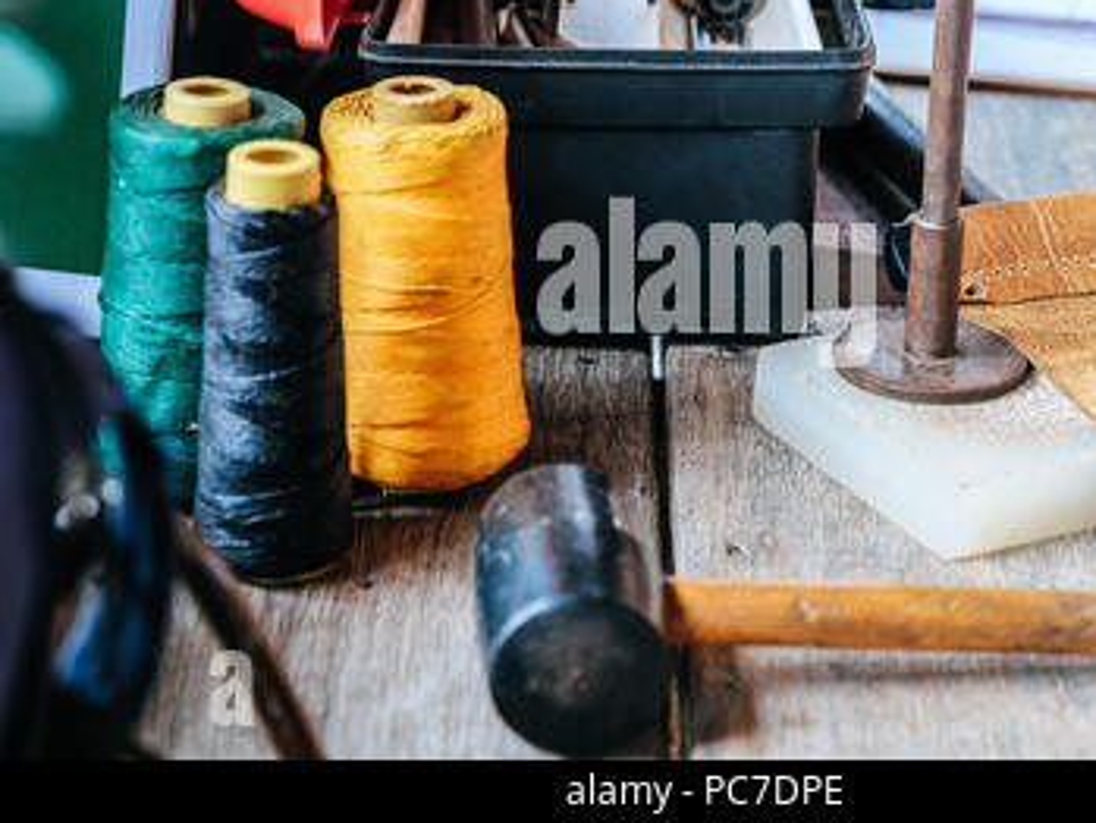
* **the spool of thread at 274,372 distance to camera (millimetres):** 935
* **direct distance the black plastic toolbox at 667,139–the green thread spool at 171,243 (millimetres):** 216
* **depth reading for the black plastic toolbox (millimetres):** 1079
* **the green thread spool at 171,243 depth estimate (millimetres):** 960
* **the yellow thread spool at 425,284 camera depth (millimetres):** 980
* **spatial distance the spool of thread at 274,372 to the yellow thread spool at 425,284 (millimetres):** 72
